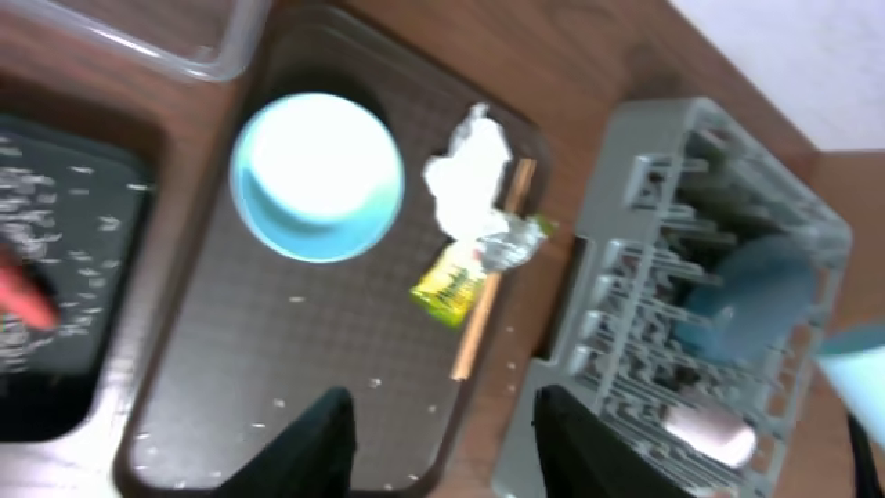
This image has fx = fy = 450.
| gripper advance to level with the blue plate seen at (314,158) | 11.1 inches |
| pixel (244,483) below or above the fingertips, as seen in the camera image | below |
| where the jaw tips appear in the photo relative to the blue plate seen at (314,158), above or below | below |
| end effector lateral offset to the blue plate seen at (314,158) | 4.1 inches to the left |
